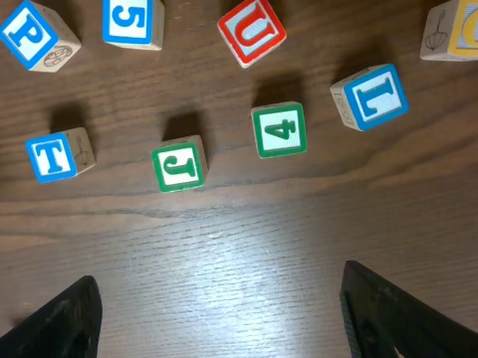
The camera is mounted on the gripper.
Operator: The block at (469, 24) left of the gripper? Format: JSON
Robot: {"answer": false}
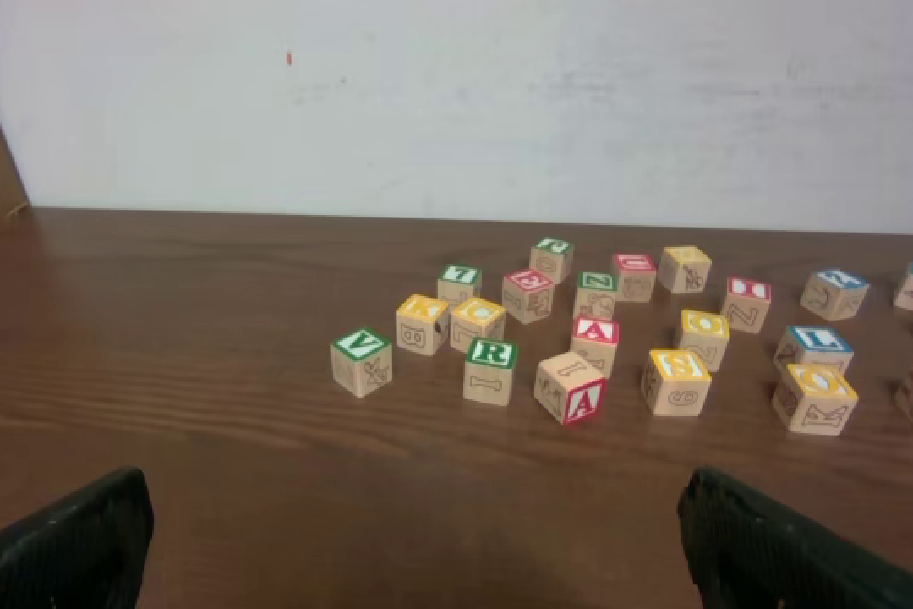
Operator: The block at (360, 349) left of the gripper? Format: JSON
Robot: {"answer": true}
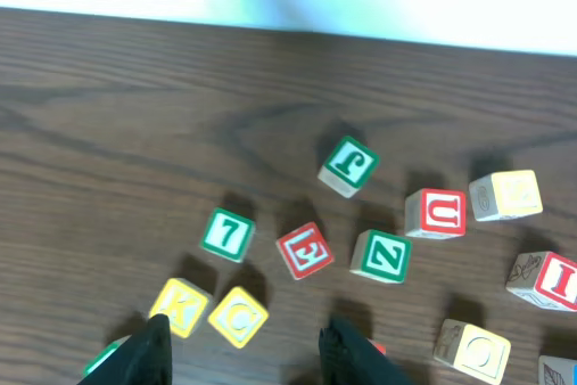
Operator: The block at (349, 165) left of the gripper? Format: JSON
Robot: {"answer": false}
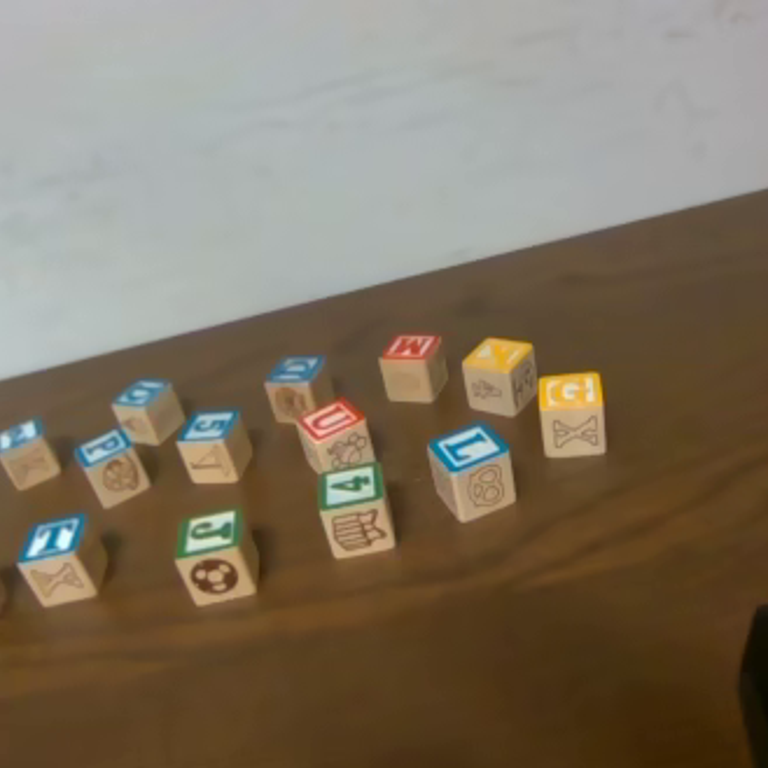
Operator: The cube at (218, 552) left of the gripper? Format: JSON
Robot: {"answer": true}
